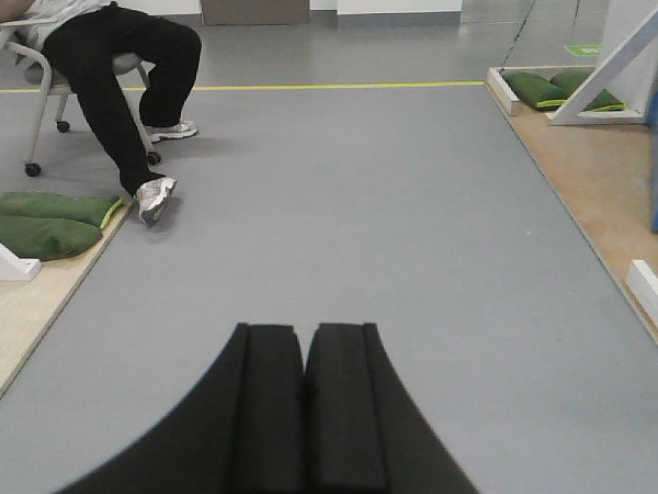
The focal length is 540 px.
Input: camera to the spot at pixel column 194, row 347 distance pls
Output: The camera is 135.1 centimeters from the spot at pixel column 194, row 347.
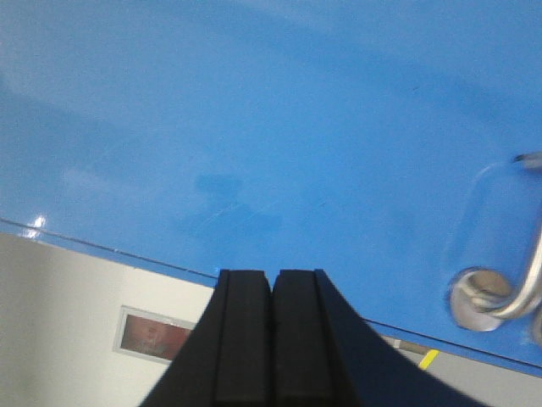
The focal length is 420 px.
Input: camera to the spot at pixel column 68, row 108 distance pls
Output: The camera is 28.4 centimeters from the spot at pixel column 68, row 108.
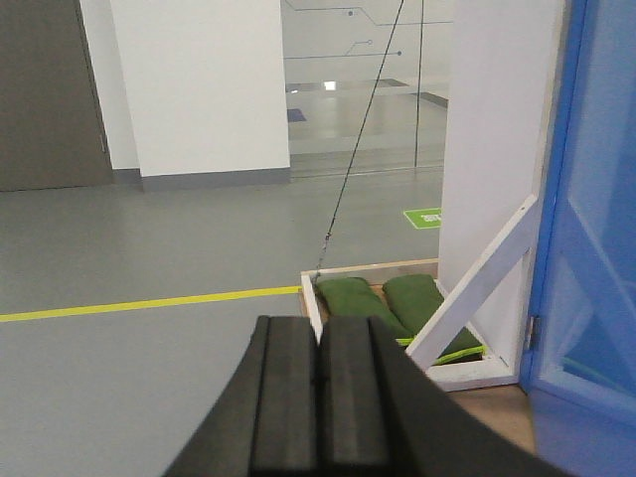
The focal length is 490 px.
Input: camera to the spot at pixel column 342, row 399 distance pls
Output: The camera is 9.2 centimeters from the spot at pixel column 342, row 399.
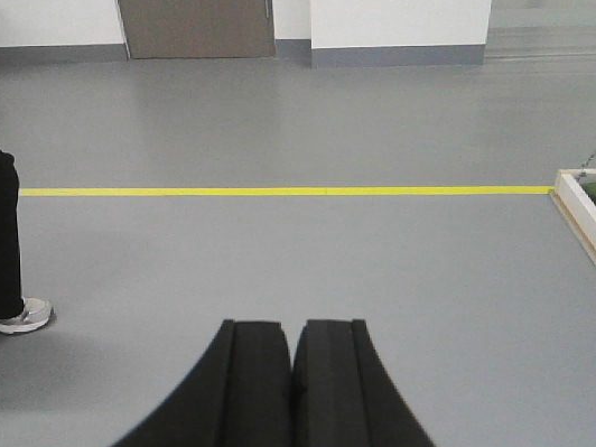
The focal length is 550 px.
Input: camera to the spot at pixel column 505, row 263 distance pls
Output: The camera is 155.1 centimeters from the spot at pixel column 505, row 263.
